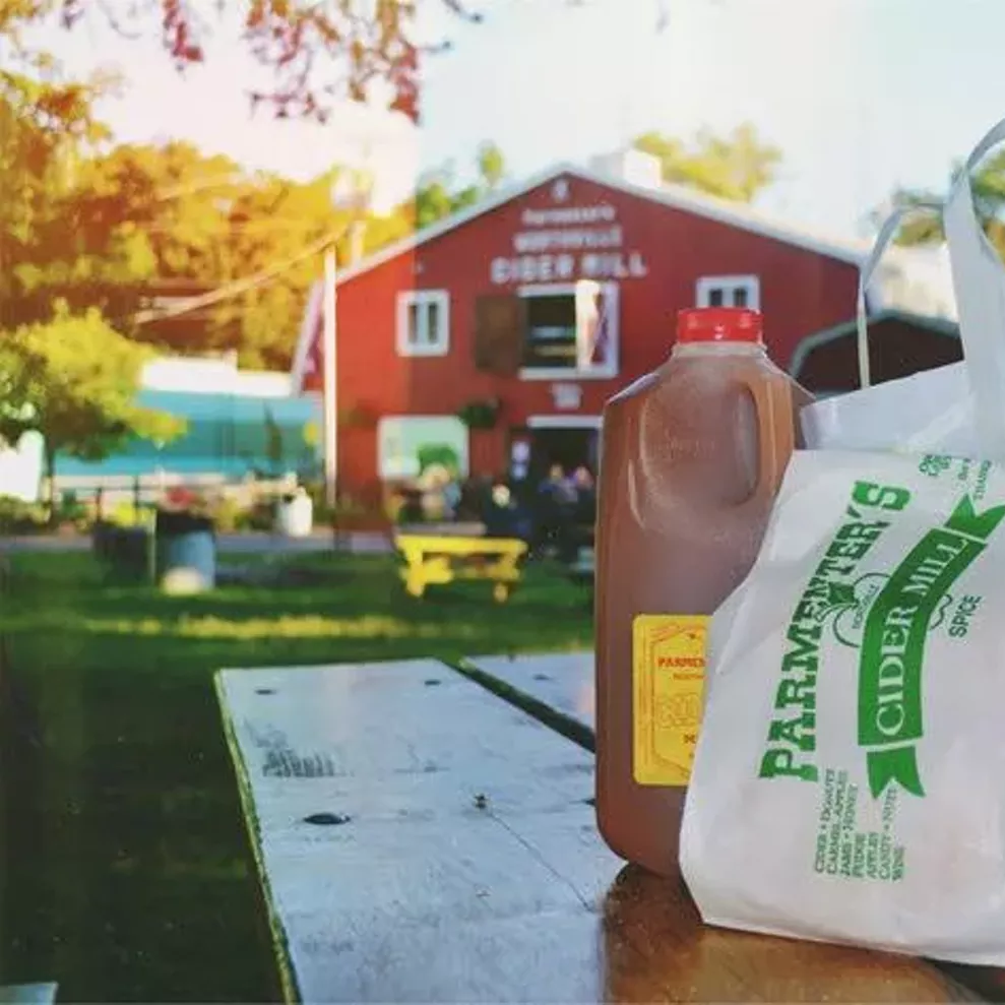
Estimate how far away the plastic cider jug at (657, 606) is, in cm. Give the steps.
Edge pixels: (753, 309), (603, 839)
Real span ≈ 29.4 cm
Apparent span = sqrt((753 - 603)^2 + (839 - 309)^2) = 551 px
Focal length ≈ 1530 px
Depth = focal length * real span / apparent span = 1530 * 29.4 / 551 = 81.6 cm
